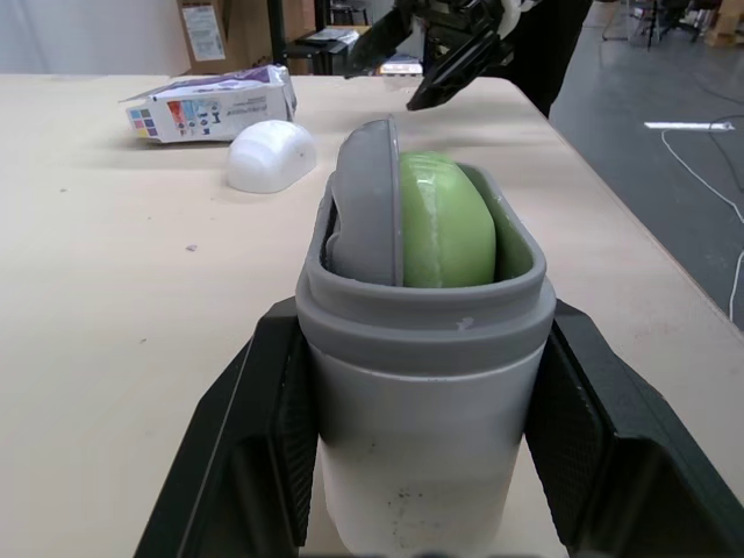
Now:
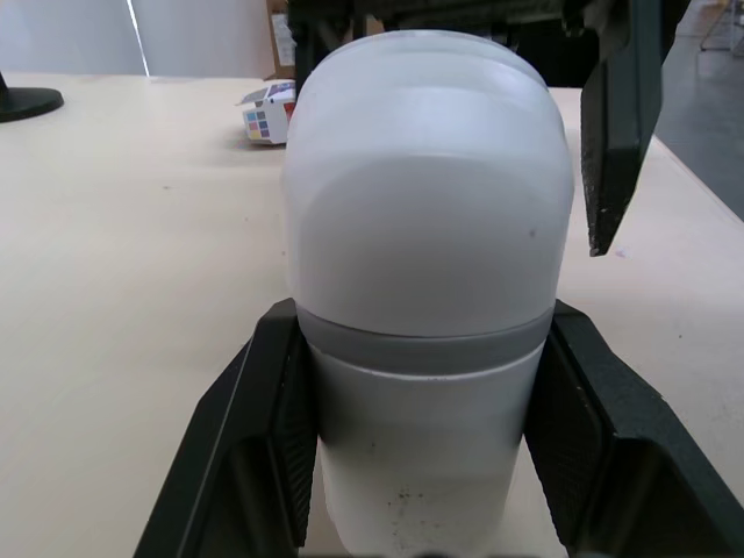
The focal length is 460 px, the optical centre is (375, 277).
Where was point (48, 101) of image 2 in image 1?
out of view
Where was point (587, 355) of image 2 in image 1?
on the gripper
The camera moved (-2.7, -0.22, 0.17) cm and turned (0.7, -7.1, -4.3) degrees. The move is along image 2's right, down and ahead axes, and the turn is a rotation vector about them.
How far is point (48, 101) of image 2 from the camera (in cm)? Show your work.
In image 1: out of view, so can't triangulate
Estimated depth ≈ 51.4 cm
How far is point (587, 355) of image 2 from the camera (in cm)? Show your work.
In image 1: it moves with the camera, so can't triangulate
Estimated depth ≈ 6.8 cm
